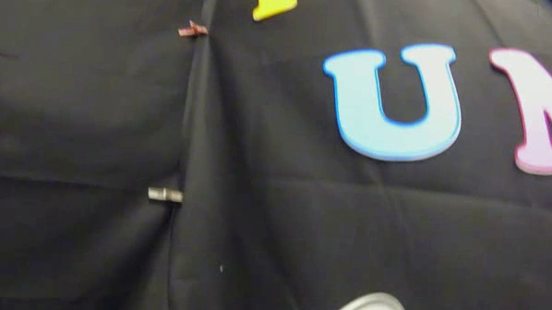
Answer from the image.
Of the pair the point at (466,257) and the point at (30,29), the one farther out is the point at (30,29).
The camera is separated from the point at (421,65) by 64.5 centimeters.
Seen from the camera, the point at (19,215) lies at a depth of 57.8 centimeters.
